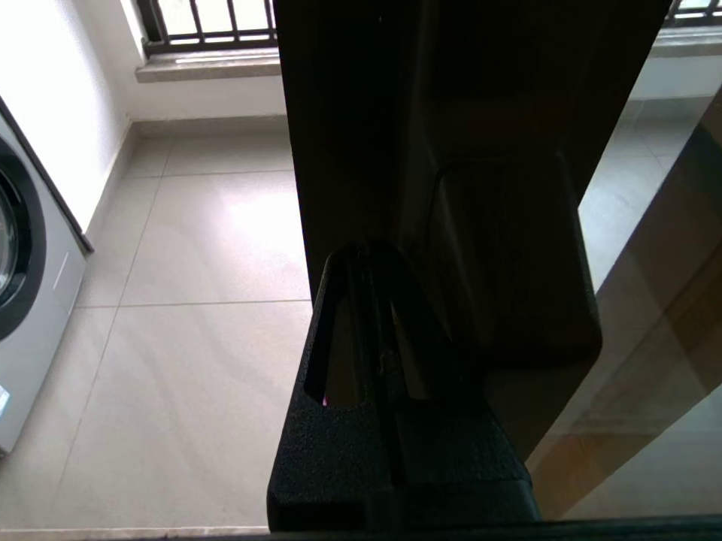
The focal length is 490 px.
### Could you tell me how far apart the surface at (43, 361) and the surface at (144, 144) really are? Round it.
Approximately 1.2 m

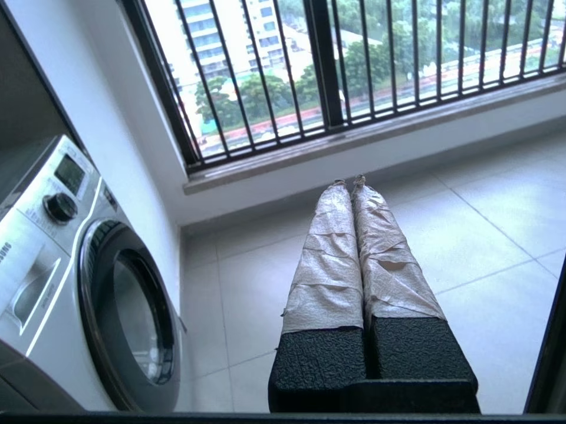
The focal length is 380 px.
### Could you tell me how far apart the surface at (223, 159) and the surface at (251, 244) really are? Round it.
Approximately 0.5 m

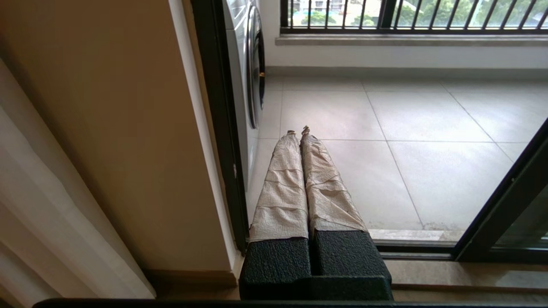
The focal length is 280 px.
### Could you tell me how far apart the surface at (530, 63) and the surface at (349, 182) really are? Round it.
Approximately 2.1 m

